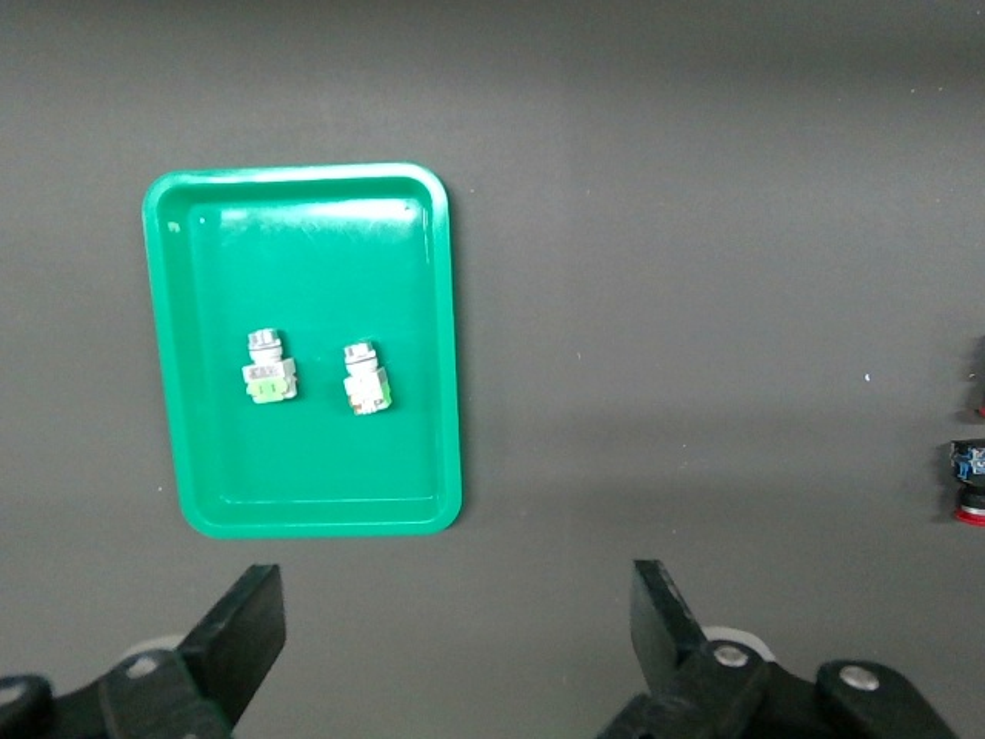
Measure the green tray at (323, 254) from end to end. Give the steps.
True size ≈ 33.1 cm
Opposite edges: (294, 168), (311, 534)
Size in the image = sqrt((311 - 294)^2 + (534 - 168)^2) = 366 px
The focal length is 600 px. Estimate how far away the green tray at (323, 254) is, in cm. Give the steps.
Depth = focal length * true size / size in the image = 600 * 33.1 / 366 = 54.3 cm
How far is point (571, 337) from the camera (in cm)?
54.8
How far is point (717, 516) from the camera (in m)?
0.575
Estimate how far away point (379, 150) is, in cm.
52.4
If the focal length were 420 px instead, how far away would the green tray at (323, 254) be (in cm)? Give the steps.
Depth = focal length * true size / size in the image = 420 * 33.1 / 366 = 38.0 cm
